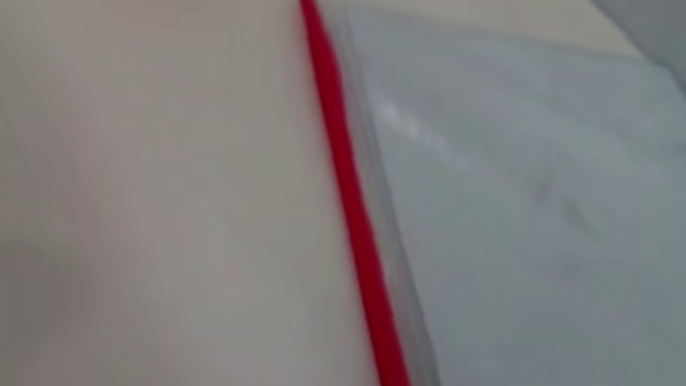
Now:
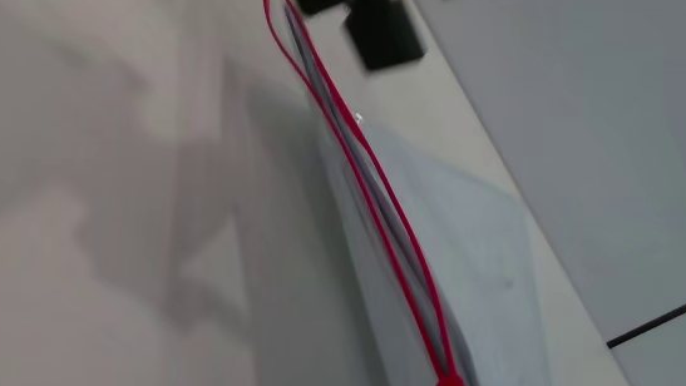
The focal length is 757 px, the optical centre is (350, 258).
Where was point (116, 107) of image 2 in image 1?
[254, 56]
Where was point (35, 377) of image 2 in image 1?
[234, 311]
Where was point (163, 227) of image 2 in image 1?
[321, 161]
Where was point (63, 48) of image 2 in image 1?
[196, 10]
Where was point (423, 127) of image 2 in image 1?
[557, 33]
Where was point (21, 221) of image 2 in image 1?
[192, 170]
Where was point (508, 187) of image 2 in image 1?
[660, 81]
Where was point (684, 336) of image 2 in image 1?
out of view
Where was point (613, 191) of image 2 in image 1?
out of view
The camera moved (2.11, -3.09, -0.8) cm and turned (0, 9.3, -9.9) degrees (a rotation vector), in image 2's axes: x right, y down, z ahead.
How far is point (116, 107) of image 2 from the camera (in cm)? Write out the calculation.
Same point in image 1: (254, 56)
Lens distortion: small
Without the rotation = (254, 56) rotated by (0, -9.3, 9.9) degrees = (164, 25)
Parallax in y = 25 - 107 = -82 px
Pixels from centre = 25 - 258 = -233 px
Depth = (focal length × move down - pixels from centre × move ahead) / parallax = (757 × (-3.09) - (-233) × (-0.8)) / (-82) = (-2339.13 - 186.4) / (-82) = -2525.53 / (-82) = 30.8 cm
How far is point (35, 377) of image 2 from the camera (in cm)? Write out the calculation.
Same point in image 1: (234, 311)
Lens distortion: small
Without the rotation = (234, 311) rotated by (0, -9.3, 9.9) degrees = (97, 281)
Parallax in y = 281 - 377 = -96 px
Pixels from centre = 281 - 258 = 23 px
Depth = (focal length × move down - pixels from centre × move ahead) / parallax = (757 × (-3.09) - 23 × (-0.8)) / (-96) = (-2339.13 - (-18.4)) / (-96) = -2320.73 / (-96) = 24.2 cm
